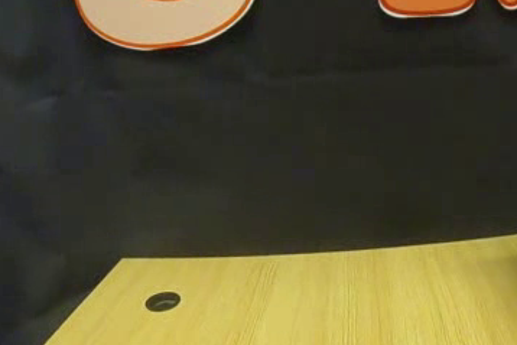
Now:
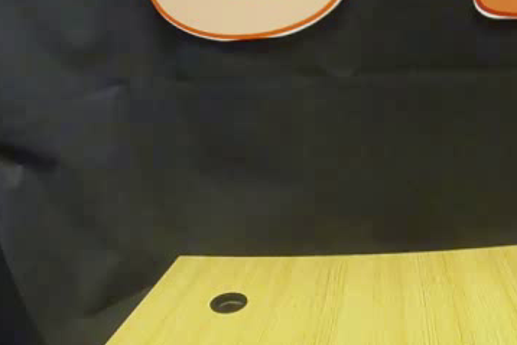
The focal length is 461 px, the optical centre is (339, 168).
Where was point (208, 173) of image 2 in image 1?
[137, 177]
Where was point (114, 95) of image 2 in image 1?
[50, 105]
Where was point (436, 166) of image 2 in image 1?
[352, 165]
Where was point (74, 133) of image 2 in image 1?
[14, 142]
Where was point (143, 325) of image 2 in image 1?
[84, 324]
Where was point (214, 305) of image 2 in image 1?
[149, 304]
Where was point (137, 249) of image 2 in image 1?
[78, 251]
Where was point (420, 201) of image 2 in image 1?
[340, 200]
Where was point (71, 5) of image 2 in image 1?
[9, 21]
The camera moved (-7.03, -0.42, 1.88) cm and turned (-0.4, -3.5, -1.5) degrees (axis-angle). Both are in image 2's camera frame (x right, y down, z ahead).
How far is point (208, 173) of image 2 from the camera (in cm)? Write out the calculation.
Same point in image 1: (137, 177)
Lens distortion: too large to triangulate
Depth by eye: about 60.2 cm
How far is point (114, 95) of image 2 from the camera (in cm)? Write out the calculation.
Same point in image 1: (50, 105)
Lens distortion: too large to triangulate
Depth by eye: about 55.7 cm
